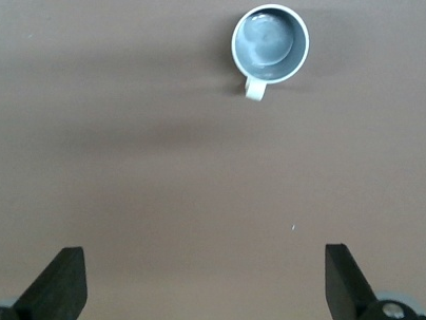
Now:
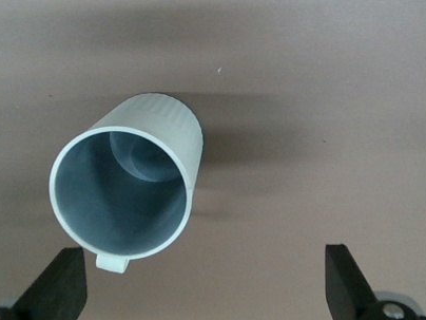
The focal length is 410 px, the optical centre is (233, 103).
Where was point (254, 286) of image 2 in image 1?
[321, 140]
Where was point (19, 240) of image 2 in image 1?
[170, 110]
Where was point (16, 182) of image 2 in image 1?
[172, 69]
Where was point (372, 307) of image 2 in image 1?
on the gripper
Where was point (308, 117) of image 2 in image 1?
[358, 24]
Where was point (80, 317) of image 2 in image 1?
[205, 165]
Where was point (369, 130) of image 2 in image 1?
[395, 32]
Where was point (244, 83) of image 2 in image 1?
[320, 3]
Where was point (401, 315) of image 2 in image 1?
on the gripper
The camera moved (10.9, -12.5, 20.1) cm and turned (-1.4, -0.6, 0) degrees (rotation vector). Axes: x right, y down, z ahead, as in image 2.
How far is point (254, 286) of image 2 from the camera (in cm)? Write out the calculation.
In image 1: (321, 140)
Lens distortion: small
Without the rotation = (321, 140) rotated by (1.4, 0.6, 0) degrees = (325, 130)
Parallax in y = 130 - 286 = -156 px
Pixels from centre = 130 - 103 = 27 px
Depth = (focal length * move down - pixels from centre * move ahead) / parallax = (410 * (-12.5) - 27 * 20.1) / (-156) = (-5125 - 542.7) / (-156) = -5667.7 / (-156) = 36.3 cm
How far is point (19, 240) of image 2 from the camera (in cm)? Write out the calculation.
In image 1: (170, 110)
Lens distortion: small
Without the rotation = (170, 110) rotated by (1.4, 0.6, 0) degrees = (174, 100)
Parallax in x = 174 - 19 = 155 px
Pixels from centre = 174 - 233 = -59 px
Depth = (focal length * move right - pixels from centre * move ahead) / parallax = (410 * 10.9 - (-59) * 20.1) / 155 = (4469 - (-1185.9)) / 155 = 5654.9 / 155 = 36.5 cm
